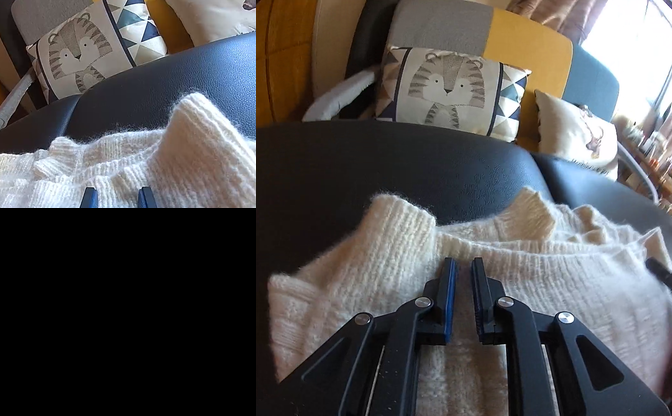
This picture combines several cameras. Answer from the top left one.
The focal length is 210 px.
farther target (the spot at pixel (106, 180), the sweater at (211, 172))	The spot at pixel (106, 180)
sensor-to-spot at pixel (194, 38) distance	60.8 centimetres
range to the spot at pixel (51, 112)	34.6 centimetres
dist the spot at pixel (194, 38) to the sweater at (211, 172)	58.3 centimetres
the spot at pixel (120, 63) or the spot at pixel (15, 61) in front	The spot at pixel (120, 63)
